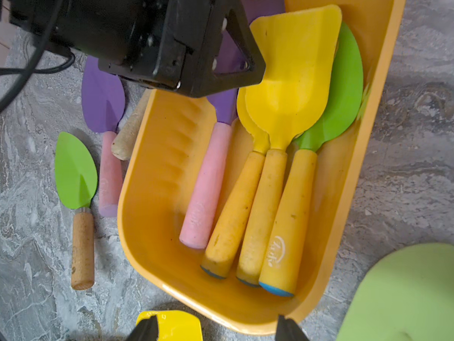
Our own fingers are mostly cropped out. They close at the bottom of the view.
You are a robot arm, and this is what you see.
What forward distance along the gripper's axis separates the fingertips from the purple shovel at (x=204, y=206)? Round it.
approx. 12 centimetres
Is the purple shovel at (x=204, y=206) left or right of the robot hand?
left
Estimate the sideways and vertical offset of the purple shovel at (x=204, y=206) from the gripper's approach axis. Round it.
1 centimetre left / 2 centimetres down
